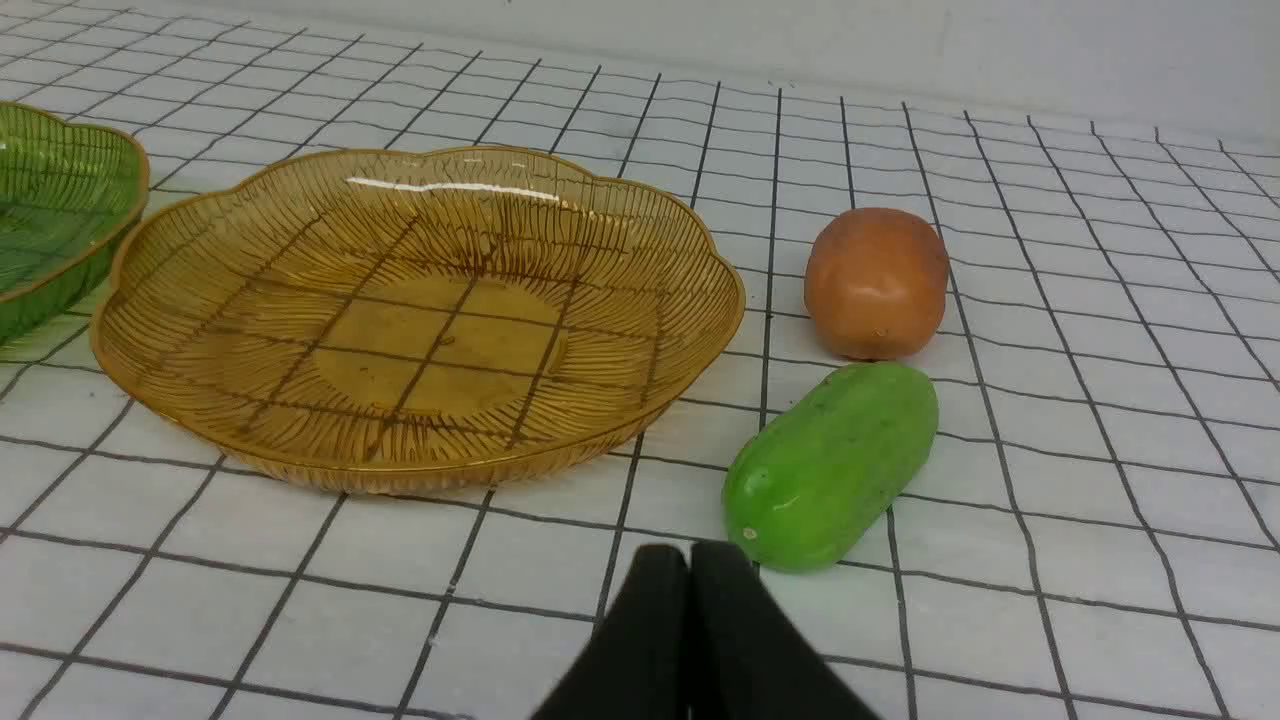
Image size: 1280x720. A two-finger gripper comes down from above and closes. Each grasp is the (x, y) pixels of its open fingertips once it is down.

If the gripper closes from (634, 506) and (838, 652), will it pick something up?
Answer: No

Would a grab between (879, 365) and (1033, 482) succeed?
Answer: No

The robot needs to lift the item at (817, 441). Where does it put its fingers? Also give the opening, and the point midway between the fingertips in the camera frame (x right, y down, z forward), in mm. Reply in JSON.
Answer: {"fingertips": [[739, 432], [941, 531]], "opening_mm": 80, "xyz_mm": [64, 37, 328]}

